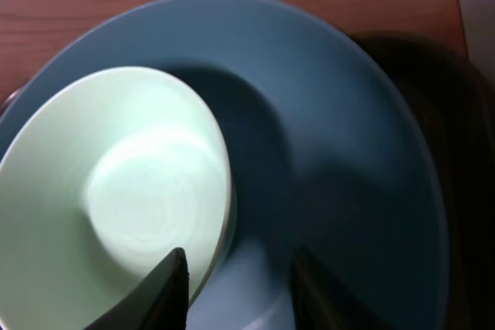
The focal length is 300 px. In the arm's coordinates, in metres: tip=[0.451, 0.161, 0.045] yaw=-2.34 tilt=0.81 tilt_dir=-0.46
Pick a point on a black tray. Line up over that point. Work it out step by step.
Black tray: pixel (451, 97)
Going straight down, the gripper lands at: (265, 271)
Offset right in the picture ≈ 0.091 m
Offset up in the picture ≈ 0.077 m
Picture right, in the arm's axes = (cos(yaw), sin(yaw)) = (cos(-2.34), sin(-2.34)) = (-0.696, -0.718)
Picture up, in the arm's axes = (-sin(yaw), cos(yaw)) = (0.718, -0.696)
Move = offset right * picture right + offset up * picture up = 0.091 * (-0.696, -0.718) + 0.077 * (0.718, -0.696) = (-0.008, -0.119) m
Goal = tip + move = (0.451, 0.161) + (-0.008, -0.119) = (0.443, 0.042) m
Length of the move = sqrt((-0.008)^2 + (-0.119)^2) = 0.119 m
Lined up before moving (within 0.02 m)? 0.119 >= 0.02, so no
